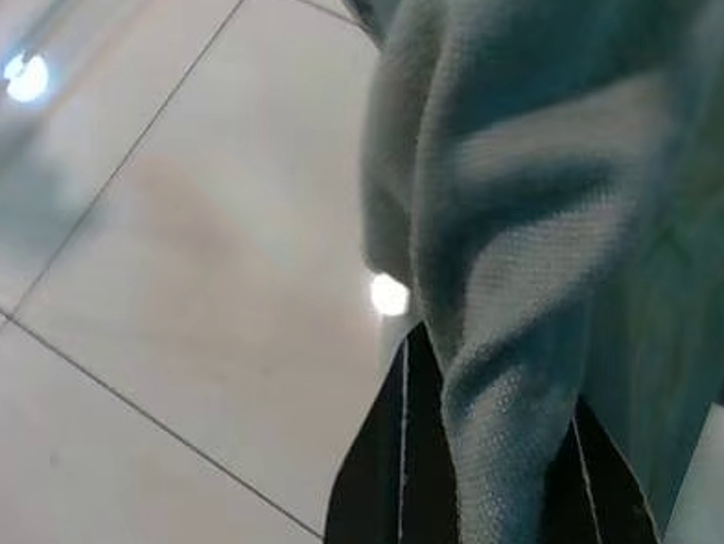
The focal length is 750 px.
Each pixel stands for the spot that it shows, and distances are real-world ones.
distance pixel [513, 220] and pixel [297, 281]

78.2 cm

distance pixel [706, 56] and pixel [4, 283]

97.9 cm

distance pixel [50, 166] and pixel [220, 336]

32.9 cm

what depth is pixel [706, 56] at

8.4 cm

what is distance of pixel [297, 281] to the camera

85.1 cm

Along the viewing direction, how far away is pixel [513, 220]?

7.3 cm

